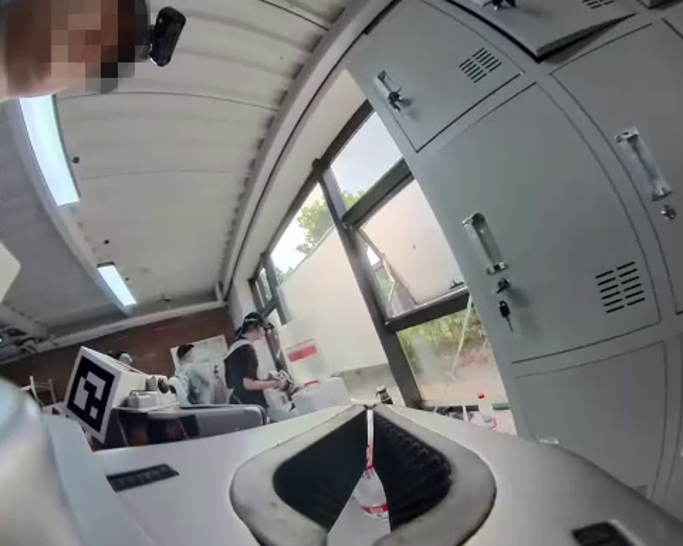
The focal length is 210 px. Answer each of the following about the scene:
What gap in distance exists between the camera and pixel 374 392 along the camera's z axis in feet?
5.733

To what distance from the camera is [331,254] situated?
1951 millimetres

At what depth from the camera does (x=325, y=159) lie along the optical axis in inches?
71.92

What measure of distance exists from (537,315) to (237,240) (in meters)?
3.031

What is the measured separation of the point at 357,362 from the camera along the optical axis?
1.875 metres

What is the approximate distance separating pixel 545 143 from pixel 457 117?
169mm

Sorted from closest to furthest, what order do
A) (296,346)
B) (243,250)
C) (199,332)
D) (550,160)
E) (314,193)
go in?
(550,160), (296,346), (314,193), (243,250), (199,332)

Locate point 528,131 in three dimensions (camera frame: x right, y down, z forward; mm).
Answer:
(286, -242, 237)

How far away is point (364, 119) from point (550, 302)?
173.8cm

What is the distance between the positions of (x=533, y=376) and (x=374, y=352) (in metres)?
1.510

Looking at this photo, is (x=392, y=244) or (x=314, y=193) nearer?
(x=392, y=244)

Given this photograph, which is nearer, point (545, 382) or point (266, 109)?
point (545, 382)

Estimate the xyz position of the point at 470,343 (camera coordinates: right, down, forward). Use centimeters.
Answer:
(76.7, 41.9, 109.1)

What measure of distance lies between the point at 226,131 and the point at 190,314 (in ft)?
11.331

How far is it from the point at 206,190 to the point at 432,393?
2.748m

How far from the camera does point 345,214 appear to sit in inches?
65.01

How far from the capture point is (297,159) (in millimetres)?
1781

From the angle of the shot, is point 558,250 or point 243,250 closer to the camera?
point 558,250

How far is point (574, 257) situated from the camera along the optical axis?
0.684ft

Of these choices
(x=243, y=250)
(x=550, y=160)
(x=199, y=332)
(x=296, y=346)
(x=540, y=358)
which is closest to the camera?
(x=550, y=160)

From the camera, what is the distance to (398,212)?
1426mm

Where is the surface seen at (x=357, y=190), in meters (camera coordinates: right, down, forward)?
(0.110, -0.643, 1.639)

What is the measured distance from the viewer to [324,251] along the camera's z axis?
202.8cm
